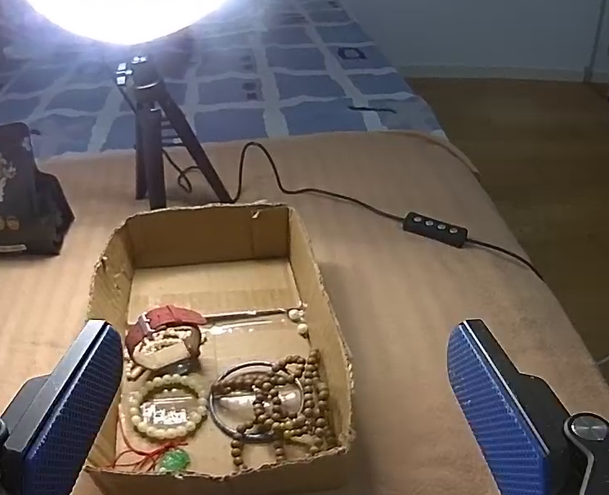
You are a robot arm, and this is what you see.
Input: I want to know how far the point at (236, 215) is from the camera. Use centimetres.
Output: 46.6 cm
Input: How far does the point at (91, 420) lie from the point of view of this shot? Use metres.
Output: 0.094 m
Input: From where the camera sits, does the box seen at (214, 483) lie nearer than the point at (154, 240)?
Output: Yes
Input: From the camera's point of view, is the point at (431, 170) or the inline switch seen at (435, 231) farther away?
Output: The point at (431, 170)
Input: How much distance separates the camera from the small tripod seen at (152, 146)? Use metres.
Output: 0.465 m
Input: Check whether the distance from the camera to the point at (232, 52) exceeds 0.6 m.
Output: Yes
